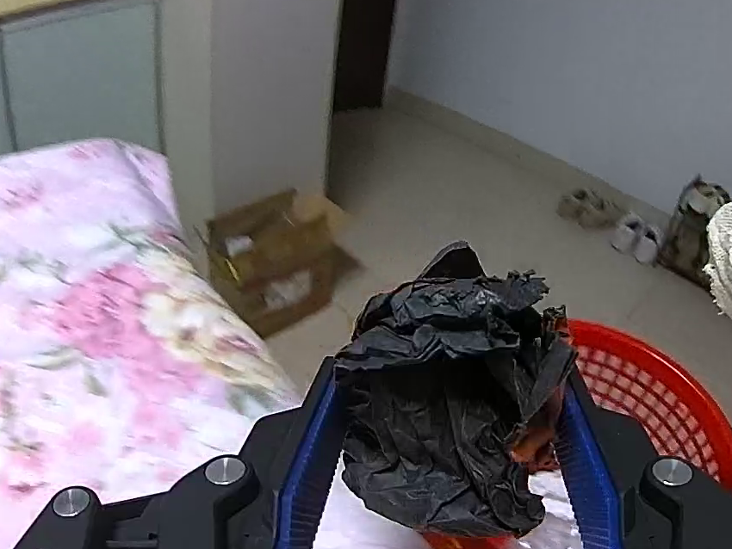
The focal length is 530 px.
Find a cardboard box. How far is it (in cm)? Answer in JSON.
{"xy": [272, 255], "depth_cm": 108.7}
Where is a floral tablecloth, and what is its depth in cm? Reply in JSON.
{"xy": [14, 290], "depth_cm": 25.3}
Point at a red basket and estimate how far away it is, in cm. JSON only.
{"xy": [658, 403], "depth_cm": 34.3}
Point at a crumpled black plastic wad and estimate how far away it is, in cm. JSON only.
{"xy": [448, 403], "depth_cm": 10.5}
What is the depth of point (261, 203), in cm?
116.9
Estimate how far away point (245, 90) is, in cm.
100.3
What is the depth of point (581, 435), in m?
0.088
